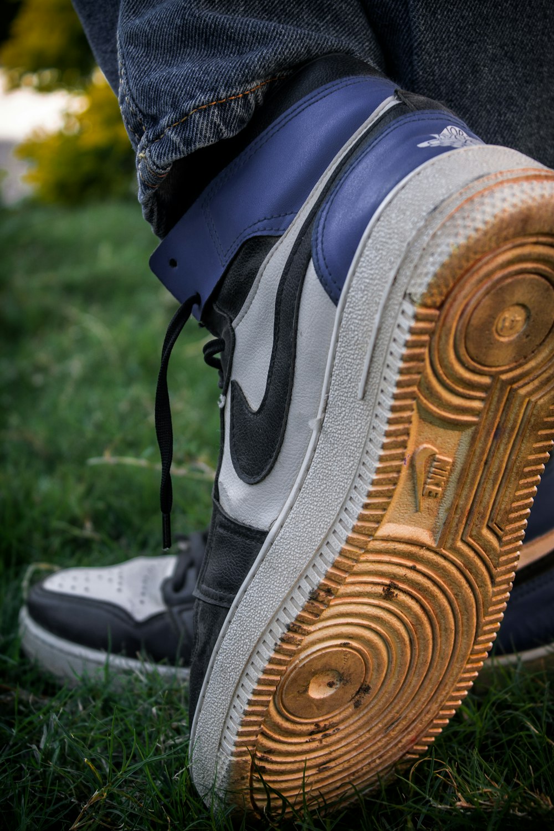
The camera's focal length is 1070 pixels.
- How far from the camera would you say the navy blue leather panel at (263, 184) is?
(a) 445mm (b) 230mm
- a
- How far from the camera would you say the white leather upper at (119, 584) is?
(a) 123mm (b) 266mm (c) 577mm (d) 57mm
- c
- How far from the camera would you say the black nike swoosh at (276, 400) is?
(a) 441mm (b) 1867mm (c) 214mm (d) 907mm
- a
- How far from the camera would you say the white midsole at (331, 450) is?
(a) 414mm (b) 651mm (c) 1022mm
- a
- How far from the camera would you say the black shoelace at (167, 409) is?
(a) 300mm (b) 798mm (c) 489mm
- c
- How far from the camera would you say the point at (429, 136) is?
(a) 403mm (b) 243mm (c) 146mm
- a
